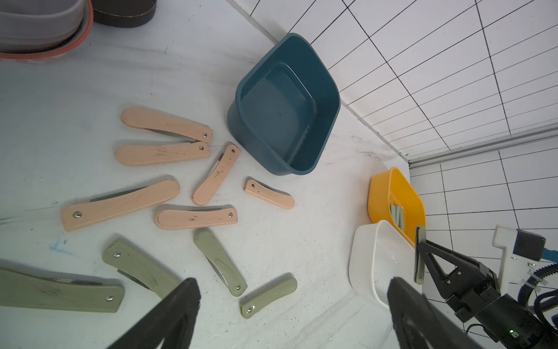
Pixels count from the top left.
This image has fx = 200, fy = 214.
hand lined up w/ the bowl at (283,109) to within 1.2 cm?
Nope.
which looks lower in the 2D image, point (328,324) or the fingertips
Point (328,324).
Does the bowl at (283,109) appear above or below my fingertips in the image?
Above.
